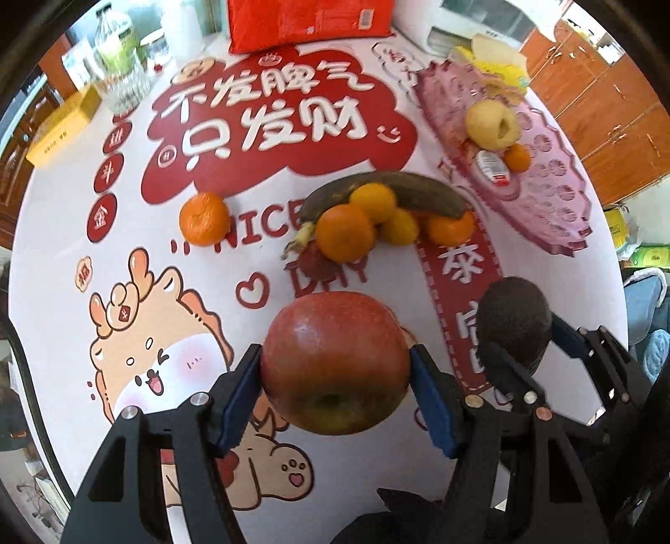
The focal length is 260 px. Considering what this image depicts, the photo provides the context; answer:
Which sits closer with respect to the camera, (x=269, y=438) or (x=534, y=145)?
(x=269, y=438)

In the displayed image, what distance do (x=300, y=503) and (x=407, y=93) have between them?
495 millimetres

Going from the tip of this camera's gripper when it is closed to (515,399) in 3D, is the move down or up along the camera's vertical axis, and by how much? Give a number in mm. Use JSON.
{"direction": "down", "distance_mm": 26}

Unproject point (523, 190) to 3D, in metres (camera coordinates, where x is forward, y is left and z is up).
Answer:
(0.259, -0.254, 0.125)

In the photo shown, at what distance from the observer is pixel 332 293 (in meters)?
0.11

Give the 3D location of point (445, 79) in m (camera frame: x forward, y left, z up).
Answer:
(0.219, -0.138, 0.252)

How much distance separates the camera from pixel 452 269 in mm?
229

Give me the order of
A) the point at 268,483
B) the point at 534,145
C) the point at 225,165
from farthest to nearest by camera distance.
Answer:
the point at 534,145, the point at 225,165, the point at 268,483

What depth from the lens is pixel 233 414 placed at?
74 millimetres

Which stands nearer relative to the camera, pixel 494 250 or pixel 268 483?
pixel 268 483

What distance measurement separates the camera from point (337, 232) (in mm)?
165

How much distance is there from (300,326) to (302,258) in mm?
100

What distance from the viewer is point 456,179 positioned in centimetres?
25.0

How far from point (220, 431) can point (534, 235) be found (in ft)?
0.81

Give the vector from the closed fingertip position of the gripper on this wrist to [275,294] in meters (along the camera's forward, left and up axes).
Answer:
(0.076, 0.047, 0.026)

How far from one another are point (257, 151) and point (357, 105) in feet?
0.45

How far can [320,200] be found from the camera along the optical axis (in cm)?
19.5

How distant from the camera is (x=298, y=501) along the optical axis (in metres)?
0.17

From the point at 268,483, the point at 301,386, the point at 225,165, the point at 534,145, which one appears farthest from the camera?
the point at 534,145

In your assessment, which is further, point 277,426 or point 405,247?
point 405,247

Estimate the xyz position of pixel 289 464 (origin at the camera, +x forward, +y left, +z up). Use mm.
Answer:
(181, 38, -156)

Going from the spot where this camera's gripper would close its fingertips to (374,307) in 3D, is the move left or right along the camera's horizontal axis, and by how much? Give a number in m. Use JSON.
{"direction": "right", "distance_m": 0.018}

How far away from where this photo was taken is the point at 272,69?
0.26m

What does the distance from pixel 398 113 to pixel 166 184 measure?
28.0 centimetres

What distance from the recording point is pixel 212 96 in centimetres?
24.1

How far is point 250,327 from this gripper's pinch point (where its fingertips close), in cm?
9.7

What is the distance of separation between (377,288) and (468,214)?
10.5cm
